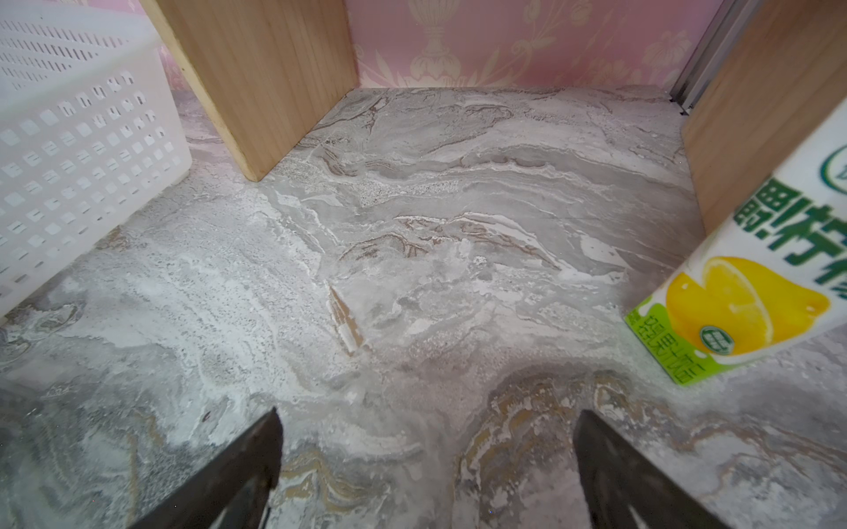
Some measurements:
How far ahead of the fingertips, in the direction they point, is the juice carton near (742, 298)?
0.040 m
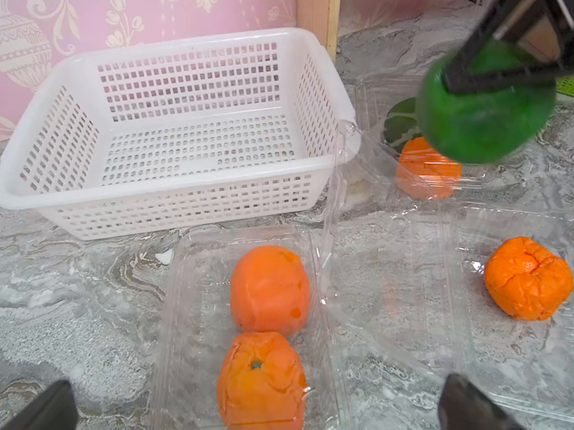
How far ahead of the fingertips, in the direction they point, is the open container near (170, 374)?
0.157 m
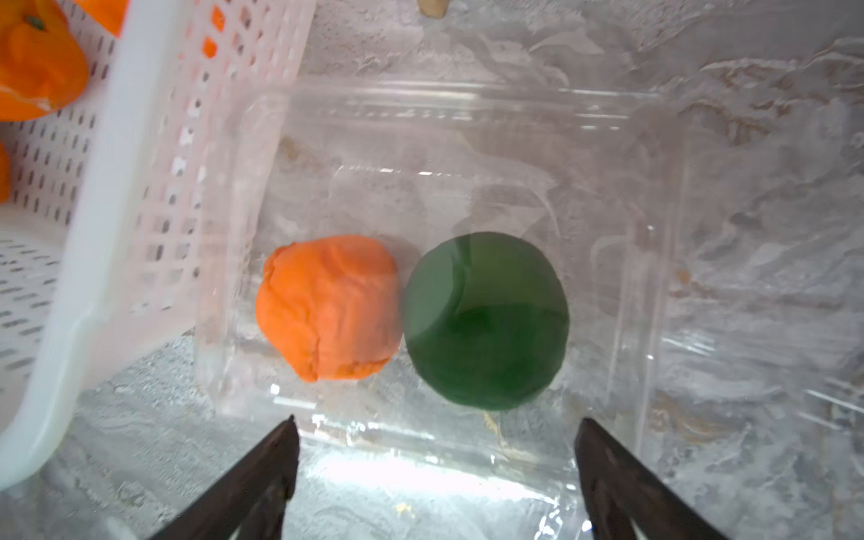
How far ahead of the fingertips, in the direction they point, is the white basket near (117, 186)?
0.021 m
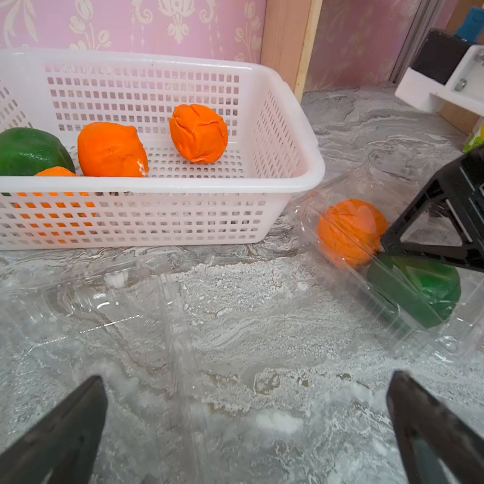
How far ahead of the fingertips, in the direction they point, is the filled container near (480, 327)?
0.139 m
